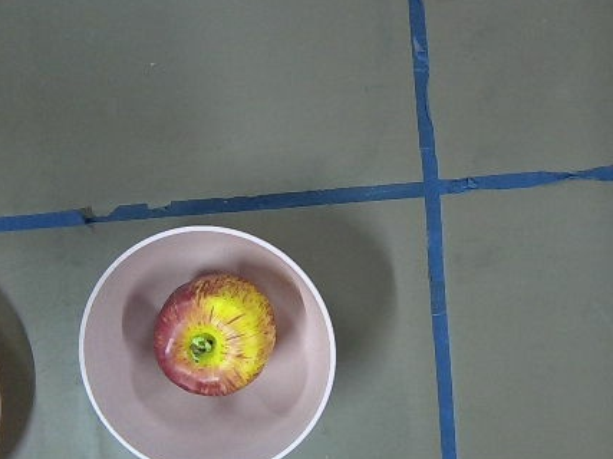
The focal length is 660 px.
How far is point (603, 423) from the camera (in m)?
0.446
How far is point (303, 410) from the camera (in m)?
0.406
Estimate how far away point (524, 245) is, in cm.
43.7
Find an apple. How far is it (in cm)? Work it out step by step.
Location: (214, 333)
Endpoints: (214, 274), (214, 395)
Apparent span = 395 - 274 = 121 px
Actual span: about 7.1 cm
Distance from the camera = focal length * actual span / apparent span = 660 * 7.1 / 121 = 38.7 cm
